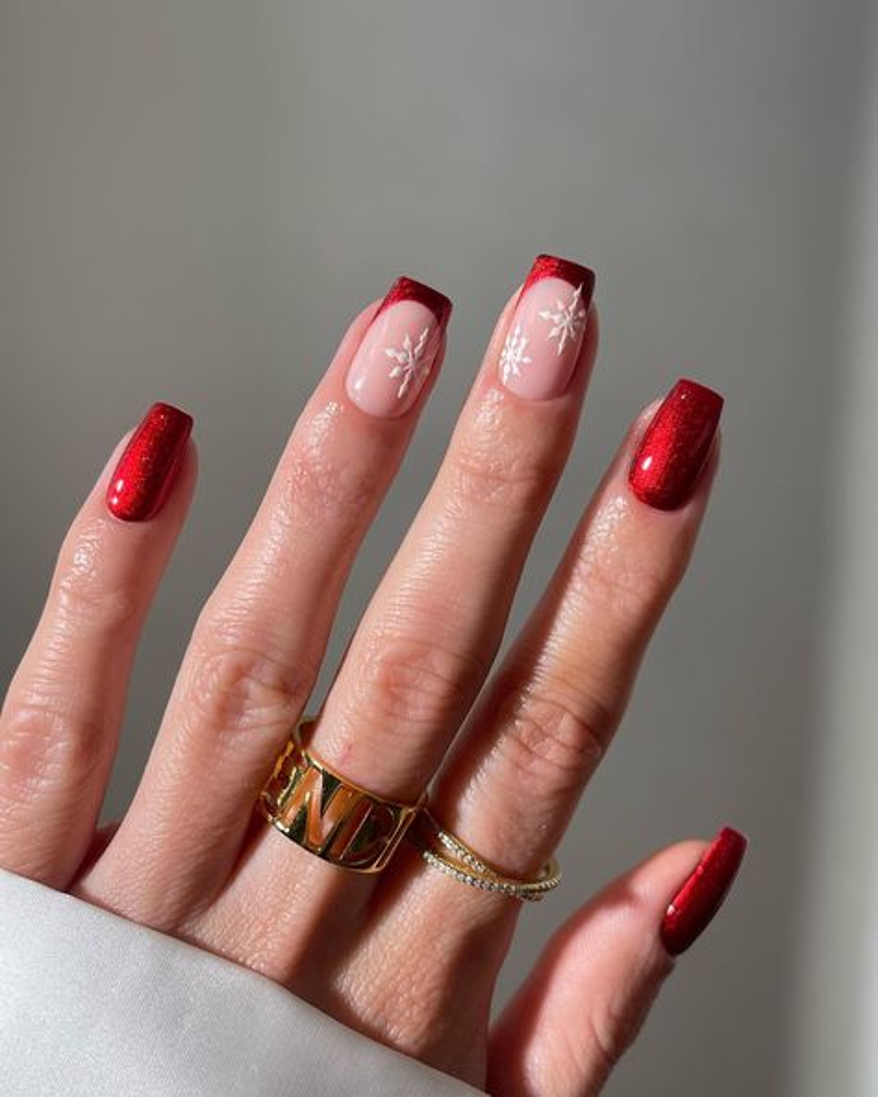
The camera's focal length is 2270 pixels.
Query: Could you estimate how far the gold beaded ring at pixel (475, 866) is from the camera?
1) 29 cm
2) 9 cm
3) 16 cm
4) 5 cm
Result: 1
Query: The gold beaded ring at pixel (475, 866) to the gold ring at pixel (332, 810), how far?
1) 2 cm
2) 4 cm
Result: 1
